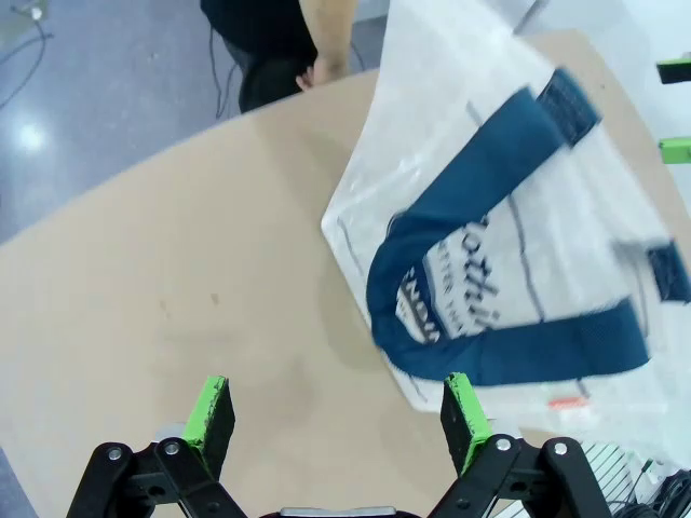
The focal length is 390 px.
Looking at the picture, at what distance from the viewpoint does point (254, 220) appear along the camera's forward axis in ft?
1.406

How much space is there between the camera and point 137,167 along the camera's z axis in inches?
16.53

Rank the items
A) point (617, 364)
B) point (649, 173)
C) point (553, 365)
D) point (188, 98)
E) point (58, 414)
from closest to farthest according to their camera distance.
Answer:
point (617, 364)
point (553, 365)
point (58, 414)
point (649, 173)
point (188, 98)

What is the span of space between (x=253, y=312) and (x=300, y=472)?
183mm

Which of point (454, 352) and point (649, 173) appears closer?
point (454, 352)

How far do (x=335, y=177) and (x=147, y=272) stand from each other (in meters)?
0.242

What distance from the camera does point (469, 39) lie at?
7.86 inches

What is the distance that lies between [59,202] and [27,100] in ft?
2.101

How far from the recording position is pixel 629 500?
42.3cm

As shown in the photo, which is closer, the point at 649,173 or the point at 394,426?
the point at 394,426

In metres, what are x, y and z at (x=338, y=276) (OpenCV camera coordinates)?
(-0.007, 0.014, 0.430)

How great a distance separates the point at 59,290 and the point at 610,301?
51.7 centimetres

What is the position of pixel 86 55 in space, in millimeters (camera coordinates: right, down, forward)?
(-1212, -979, 1363)

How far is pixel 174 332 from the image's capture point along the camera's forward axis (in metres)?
0.393

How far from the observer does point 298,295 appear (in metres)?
0.420

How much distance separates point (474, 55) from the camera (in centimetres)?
20.2

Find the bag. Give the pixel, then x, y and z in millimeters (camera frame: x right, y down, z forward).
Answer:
[561, 215], at (114, -26, 184)

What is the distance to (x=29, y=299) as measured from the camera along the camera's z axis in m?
0.368
